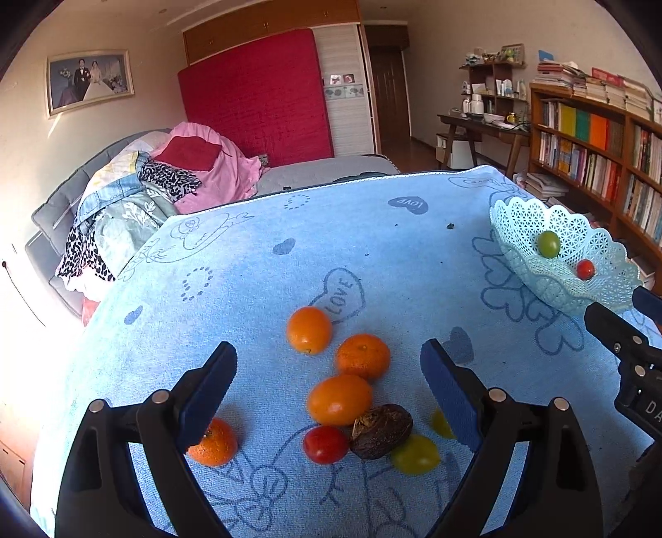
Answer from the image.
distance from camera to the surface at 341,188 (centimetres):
50.5
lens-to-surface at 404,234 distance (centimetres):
32.9
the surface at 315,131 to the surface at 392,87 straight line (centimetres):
301.5
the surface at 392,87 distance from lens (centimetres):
413.1
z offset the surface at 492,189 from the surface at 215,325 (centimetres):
15.1
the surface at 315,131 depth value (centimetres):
266.5
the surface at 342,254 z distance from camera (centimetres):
31.4
